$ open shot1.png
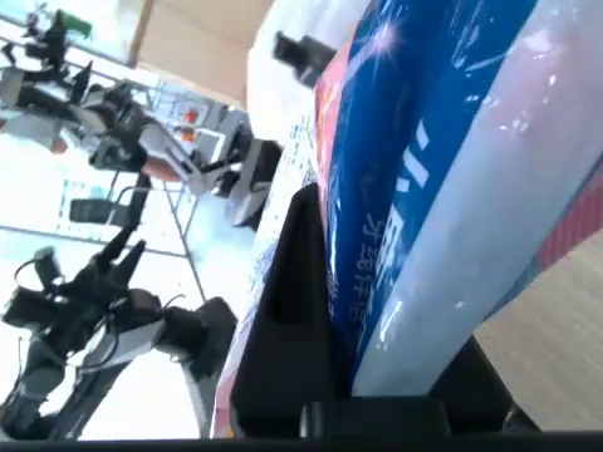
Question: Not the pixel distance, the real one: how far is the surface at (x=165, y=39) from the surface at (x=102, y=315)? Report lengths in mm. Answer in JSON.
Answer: {"result_mm": 579}

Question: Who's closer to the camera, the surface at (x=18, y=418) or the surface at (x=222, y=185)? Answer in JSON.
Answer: {"result": "surface at (x=18, y=418)"}

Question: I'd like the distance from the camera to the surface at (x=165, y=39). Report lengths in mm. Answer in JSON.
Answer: {"result_mm": 853}

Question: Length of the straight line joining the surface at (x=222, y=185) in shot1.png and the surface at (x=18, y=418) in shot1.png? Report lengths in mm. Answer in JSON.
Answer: {"result_mm": 1830}

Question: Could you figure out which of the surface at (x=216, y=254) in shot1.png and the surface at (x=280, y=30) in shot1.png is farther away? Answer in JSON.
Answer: {"result": "surface at (x=216, y=254) in shot1.png"}

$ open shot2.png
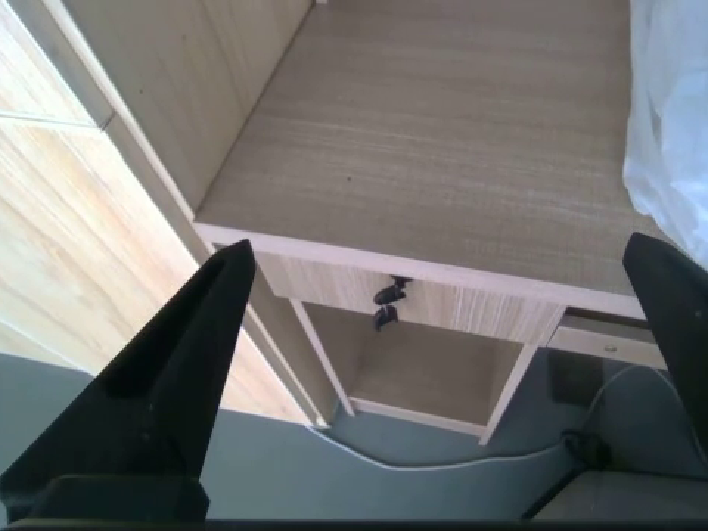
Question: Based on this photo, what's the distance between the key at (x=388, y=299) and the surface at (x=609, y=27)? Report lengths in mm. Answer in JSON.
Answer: {"result_mm": 394}

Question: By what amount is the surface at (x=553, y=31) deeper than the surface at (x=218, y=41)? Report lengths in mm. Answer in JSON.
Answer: {"result_mm": 105}

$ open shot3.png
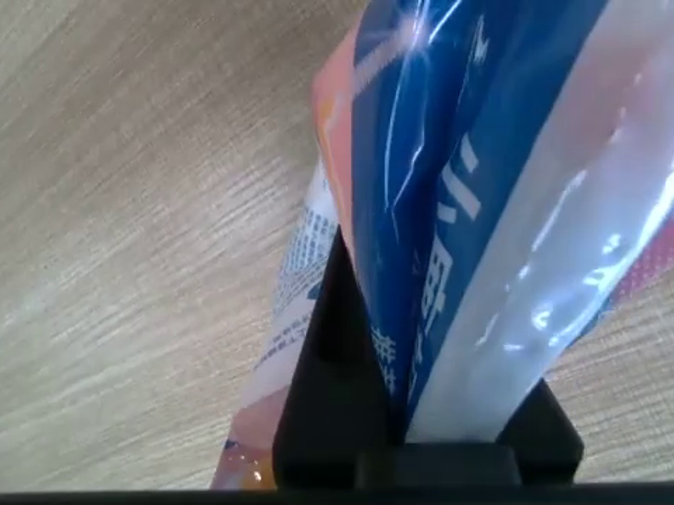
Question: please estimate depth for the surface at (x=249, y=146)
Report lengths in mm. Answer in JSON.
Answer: {"result_mm": 199}

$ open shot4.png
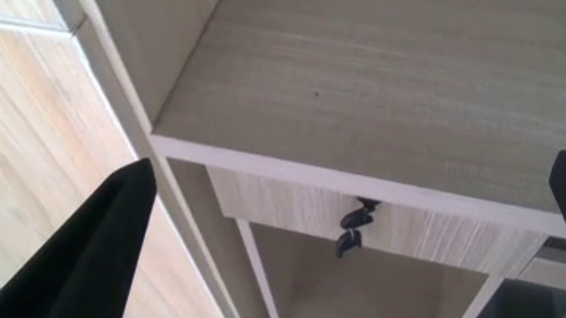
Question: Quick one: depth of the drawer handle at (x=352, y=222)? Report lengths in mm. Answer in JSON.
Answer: {"result_mm": 405}

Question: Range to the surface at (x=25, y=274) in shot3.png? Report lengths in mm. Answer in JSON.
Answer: {"result_mm": 257}

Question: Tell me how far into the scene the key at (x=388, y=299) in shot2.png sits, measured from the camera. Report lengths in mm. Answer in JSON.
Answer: {"result_mm": 411}

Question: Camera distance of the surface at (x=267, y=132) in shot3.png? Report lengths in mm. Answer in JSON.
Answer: {"result_mm": 195}

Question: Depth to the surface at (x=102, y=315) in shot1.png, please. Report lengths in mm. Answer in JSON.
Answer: {"result_mm": 619}

